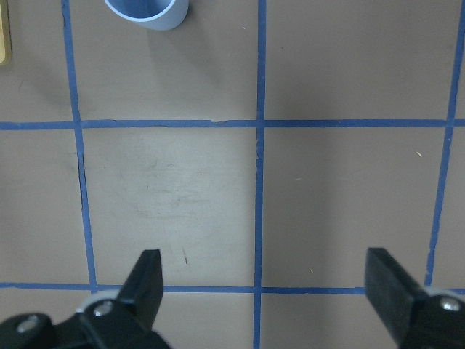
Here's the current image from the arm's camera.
| fingers to the cup at (142, 11) forward along the gripper's pointing direction | 27.3cm. |
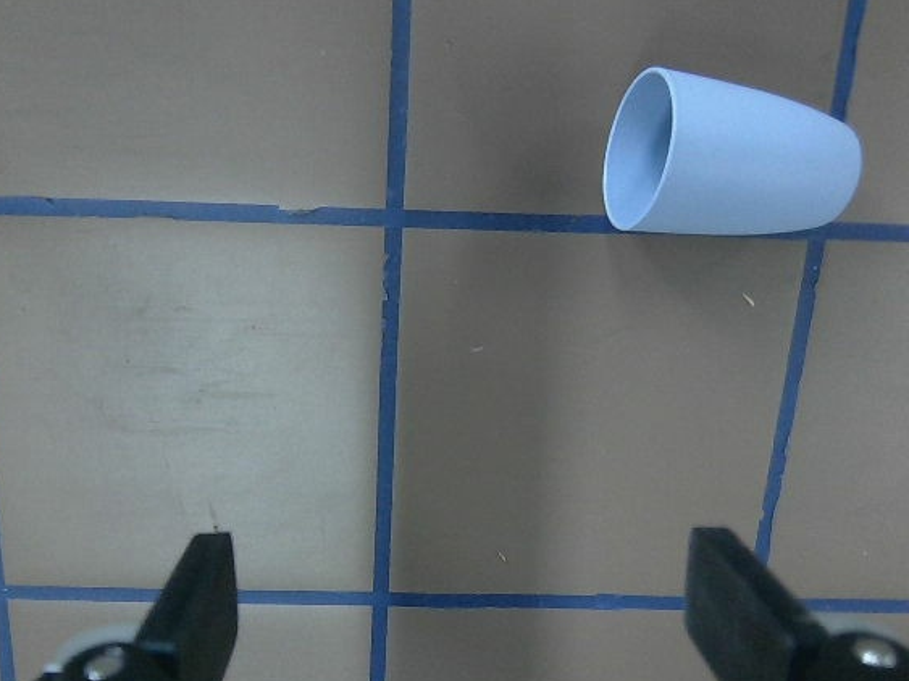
| fingers to the cup at (709, 157) forward along the gripper's pointing direction | 20.4cm. |
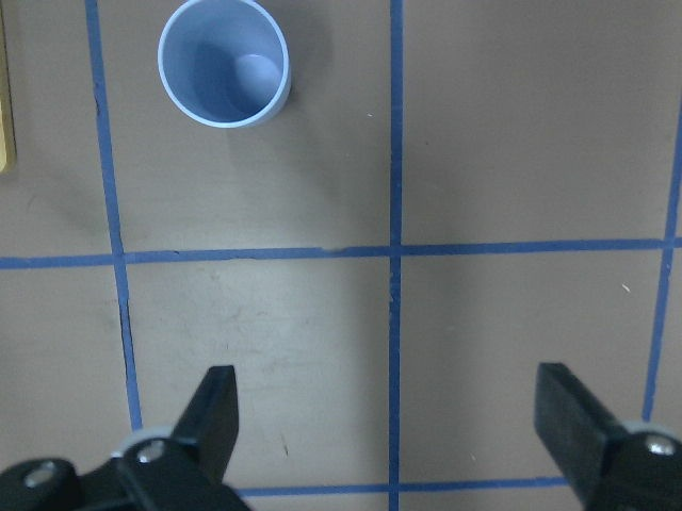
| fingers to the cup at (224, 53) forward along the gripper's pointing direction | 25.0cm. |
